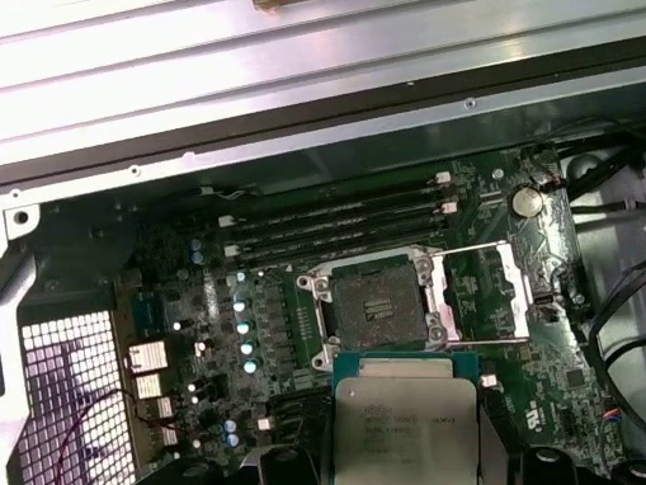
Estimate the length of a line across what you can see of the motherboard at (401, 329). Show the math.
Actual size: about 30.6 cm
Edge pixels: (126, 364), (591, 306)
Apparent size = sqrt((591 - 126)^2 + (364 - 306)^2) = 469 px
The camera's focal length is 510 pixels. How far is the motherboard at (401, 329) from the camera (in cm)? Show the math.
Distance = focal length * actual size / apparent size = 510 * 30.6 / 469 = 33.3 cm
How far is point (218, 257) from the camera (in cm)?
34.7
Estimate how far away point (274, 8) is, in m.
0.378
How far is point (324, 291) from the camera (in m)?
0.341
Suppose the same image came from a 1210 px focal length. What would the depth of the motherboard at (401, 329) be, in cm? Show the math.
Distance = focal length * actual size / apparent size = 1210 * 30.6 / 469 = 78.9 cm
